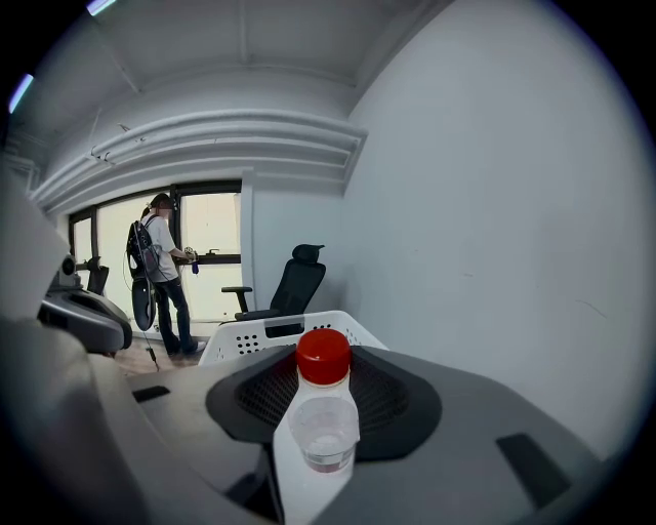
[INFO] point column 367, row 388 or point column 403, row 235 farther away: point column 403, row 235
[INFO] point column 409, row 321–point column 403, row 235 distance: 471 millimetres
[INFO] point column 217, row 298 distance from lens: 1631 millimetres
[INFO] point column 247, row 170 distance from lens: 1243 millimetres
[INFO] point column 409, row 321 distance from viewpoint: 752 millimetres
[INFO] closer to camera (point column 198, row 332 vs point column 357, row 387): point column 357, row 387
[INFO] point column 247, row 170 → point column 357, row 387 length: 1716 millimetres
